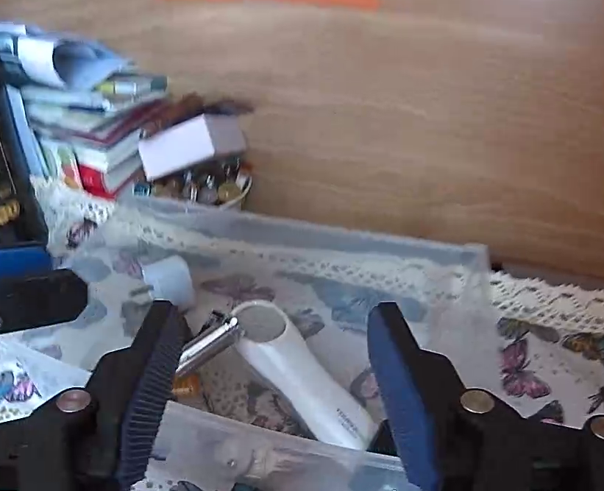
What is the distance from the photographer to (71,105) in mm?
338

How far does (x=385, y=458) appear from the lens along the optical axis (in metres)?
0.172

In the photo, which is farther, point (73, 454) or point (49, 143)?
point (49, 143)

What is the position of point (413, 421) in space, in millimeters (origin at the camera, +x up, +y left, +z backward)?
(-35, -22, -83)

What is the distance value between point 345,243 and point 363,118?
0.404 ft

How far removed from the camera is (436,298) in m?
0.347

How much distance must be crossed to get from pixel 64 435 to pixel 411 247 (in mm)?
263

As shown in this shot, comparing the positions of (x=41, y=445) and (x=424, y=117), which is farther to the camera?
(x=424, y=117)

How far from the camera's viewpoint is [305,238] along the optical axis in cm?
32.6

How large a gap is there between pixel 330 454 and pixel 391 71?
29.4 cm

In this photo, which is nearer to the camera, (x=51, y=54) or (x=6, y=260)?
(x=6, y=260)

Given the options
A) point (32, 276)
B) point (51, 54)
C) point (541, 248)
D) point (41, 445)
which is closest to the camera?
point (41, 445)

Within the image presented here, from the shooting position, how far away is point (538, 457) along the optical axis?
0.067 metres

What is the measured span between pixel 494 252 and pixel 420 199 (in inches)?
3.60

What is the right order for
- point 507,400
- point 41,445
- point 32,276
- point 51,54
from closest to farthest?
1. point 41,445
2. point 32,276
3. point 507,400
4. point 51,54

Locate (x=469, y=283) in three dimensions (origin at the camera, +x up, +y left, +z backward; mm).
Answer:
(-26, -113, -291)

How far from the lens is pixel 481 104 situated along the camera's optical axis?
34.1 centimetres

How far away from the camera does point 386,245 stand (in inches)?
12.10

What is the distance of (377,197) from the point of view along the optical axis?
420 millimetres

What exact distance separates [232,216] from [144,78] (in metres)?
0.190

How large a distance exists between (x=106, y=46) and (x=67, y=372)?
0.358 m

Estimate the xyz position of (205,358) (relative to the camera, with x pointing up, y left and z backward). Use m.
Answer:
(-0.068, 0.057, -0.262)

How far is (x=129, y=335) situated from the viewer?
0.309 metres
